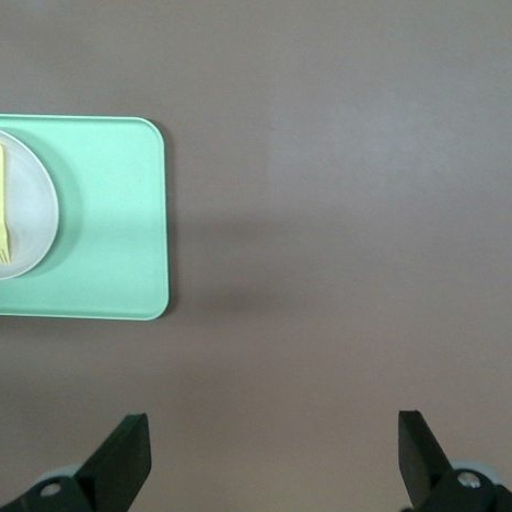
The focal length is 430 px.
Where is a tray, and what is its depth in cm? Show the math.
Pixel: (104, 270)
Opposite edges: (56, 316), (61, 116)
Apparent size = √((61 − 56)² + (316 − 116)²) = 200 px
True size ≈ 26.9 cm
Distance = focal length × true size / apparent size = 430 × 26.9 / 200 = 57.8 cm
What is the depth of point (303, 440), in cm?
62.2
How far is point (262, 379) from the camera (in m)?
0.604
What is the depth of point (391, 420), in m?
0.611
